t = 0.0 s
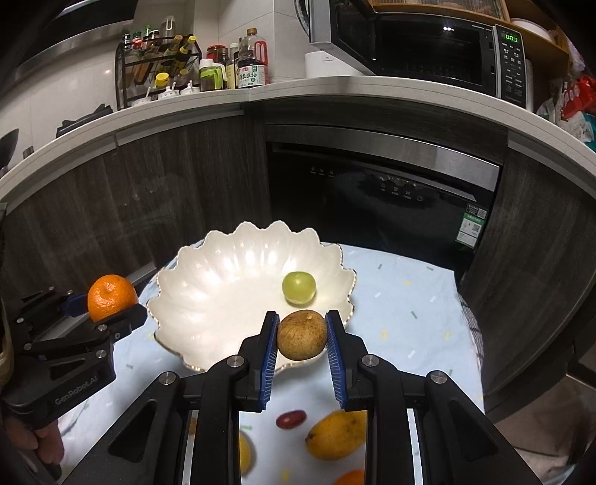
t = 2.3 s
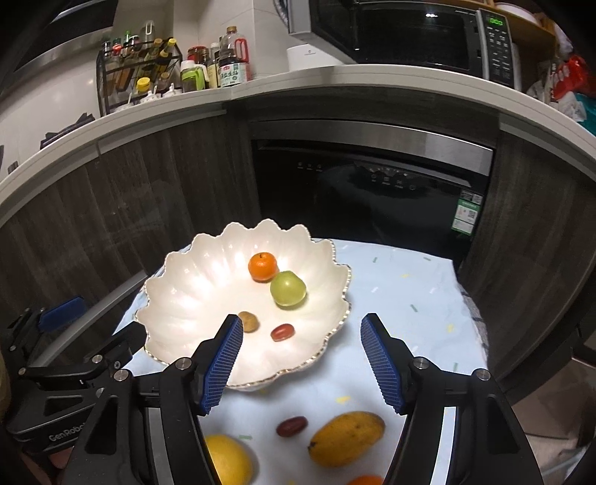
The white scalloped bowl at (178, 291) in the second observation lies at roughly 31.7 cm from the camera.
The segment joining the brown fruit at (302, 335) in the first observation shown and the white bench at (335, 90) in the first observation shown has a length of 45.9 cm.
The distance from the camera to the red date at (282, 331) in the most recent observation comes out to 27.0 cm.
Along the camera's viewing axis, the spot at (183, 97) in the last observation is 38.7 cm out.
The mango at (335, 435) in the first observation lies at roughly 16.3 cm from the camera.
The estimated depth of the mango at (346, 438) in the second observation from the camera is 15.2 cm.
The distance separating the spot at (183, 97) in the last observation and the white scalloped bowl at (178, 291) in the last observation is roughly 43.7 cm.
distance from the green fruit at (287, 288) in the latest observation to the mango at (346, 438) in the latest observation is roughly 18.9 cm
